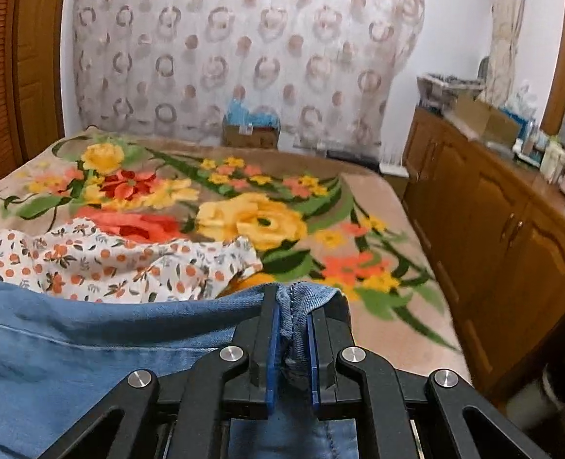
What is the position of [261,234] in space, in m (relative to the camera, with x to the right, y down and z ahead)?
(-0.054, 0.014, 0.804)

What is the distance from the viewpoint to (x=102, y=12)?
132.9cm

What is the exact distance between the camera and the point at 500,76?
1215 mm

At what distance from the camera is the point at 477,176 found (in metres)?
1.151

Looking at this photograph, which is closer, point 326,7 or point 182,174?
point 182,174

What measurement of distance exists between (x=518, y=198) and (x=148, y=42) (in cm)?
204.3

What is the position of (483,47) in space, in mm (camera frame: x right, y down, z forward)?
(1281, -1173, 1416)

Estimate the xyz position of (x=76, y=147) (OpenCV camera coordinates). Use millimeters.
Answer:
(-870, -339, 1055)

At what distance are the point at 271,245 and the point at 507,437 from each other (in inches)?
29.17

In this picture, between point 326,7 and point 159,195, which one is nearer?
point 159,195

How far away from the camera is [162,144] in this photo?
1.215m

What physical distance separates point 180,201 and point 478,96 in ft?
5.314

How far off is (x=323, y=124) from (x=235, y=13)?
85.6cm

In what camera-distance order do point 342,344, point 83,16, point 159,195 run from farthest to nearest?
1. point 83,16
2. point 159,195
3. point 342,344

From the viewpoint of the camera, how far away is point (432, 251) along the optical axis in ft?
4.782

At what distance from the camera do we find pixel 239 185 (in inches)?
40.03

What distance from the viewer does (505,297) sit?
913mm

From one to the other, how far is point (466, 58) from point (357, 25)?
75.2 centimetres

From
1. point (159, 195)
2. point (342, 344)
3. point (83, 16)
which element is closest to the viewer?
point (342, 344)

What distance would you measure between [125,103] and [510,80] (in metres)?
2.310

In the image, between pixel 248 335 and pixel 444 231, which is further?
pixel 444 231

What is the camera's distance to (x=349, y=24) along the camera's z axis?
143.4cm

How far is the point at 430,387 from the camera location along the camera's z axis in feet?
0.208
